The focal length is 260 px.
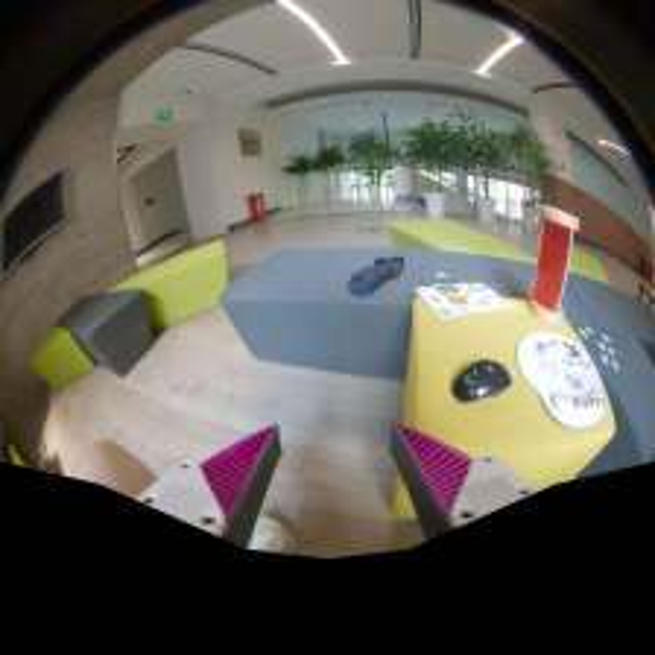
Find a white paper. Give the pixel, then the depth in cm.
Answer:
[457, 296], 54.2 cm

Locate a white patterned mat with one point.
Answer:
(565, 372)

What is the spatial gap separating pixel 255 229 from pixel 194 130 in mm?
2649

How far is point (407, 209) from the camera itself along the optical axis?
431.6 cm

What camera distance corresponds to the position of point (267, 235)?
3.509m

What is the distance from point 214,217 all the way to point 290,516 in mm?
4959

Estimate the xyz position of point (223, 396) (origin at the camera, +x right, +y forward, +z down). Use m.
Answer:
(-0.412, 0.928, 0.274)

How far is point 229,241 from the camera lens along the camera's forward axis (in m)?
3.668

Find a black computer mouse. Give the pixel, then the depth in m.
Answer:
(481, 381), 0.299 m

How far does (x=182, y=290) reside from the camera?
4.554 ft

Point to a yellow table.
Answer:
[445, 358]

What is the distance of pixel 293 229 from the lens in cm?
358.6

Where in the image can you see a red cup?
(554, 261)

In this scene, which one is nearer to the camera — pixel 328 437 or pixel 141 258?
pixel 328 437

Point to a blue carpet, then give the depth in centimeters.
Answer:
(308,302), 73.9 centimeters

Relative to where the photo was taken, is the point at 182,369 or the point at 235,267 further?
the point at 235,267

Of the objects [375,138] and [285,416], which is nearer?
[285,416]

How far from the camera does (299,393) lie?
0.911 meters

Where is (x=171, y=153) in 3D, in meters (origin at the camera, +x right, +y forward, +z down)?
(-4.001, 4.356, -4.419)

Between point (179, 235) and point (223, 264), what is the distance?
555.4 centimetres

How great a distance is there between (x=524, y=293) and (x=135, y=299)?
1745mm

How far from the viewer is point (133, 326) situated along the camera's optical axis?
111.5 cm

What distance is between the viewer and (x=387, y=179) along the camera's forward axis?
518.3cm
